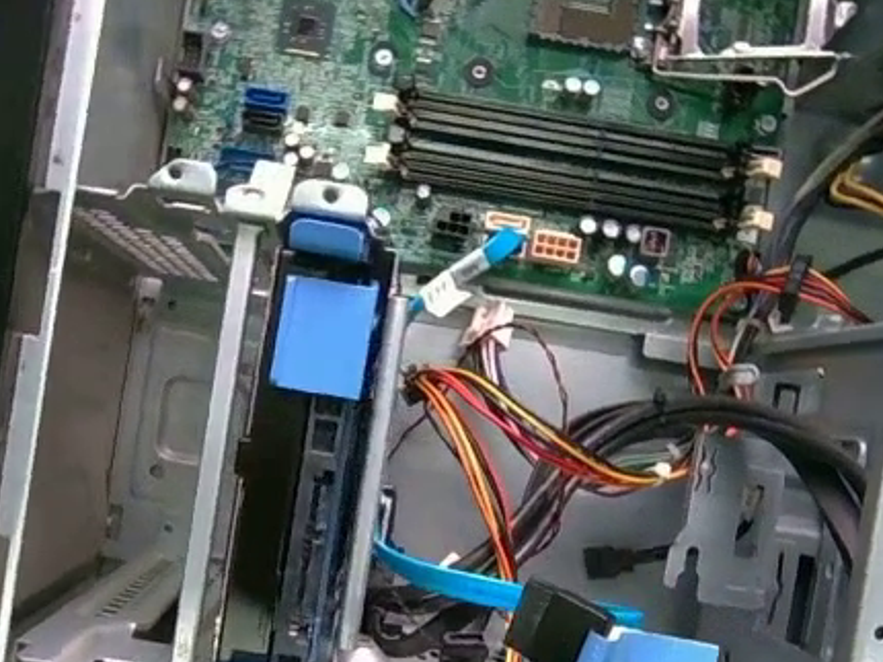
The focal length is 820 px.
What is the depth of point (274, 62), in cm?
32.5
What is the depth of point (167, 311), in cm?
34.2
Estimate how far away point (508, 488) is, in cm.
32.9
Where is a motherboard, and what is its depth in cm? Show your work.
Position in the image: (450, 64)
Edge pixels: (176, 66), (784, 117)
Span in the image = √((784 - 176)² + (117 - 66)²) = 610 px
Actual span ≈ 24.5 cm
Depth = focal length · actual span / span in the image = 820 · 24.5 / 610 = 32.9 cm
